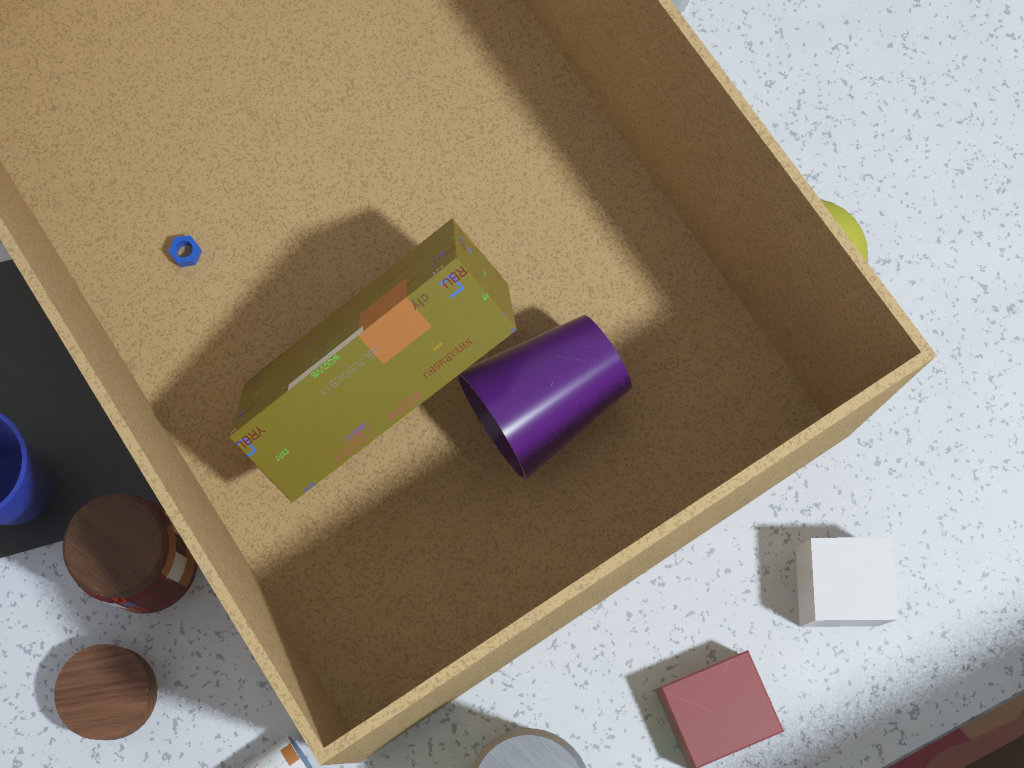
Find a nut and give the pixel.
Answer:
[181,243]

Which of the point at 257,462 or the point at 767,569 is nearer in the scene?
the point at 257,462

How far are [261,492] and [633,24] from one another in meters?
0.399

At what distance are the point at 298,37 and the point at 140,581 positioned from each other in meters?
0.429

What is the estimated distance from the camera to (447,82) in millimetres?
1096

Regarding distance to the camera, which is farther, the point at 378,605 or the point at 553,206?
the point at 553,206

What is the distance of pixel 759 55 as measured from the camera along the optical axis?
3.629ft

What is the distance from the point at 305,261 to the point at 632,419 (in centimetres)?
25.8

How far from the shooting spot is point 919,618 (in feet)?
3.304

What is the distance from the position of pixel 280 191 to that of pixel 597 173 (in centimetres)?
23.0

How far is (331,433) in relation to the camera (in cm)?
93.0

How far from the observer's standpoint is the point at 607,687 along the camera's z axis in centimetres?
99.5

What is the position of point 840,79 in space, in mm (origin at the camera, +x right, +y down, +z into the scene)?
(243, -225, 1102)

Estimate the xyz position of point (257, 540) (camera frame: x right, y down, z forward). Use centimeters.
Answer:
(-17.3, 10.7, 101.4)

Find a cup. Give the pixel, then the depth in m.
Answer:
(545, 391), 0.958 m

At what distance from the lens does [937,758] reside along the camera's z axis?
1.585 metres

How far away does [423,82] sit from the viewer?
1096 mm

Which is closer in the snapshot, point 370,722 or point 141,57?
point 370,722

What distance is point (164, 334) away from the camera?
3.441 feet
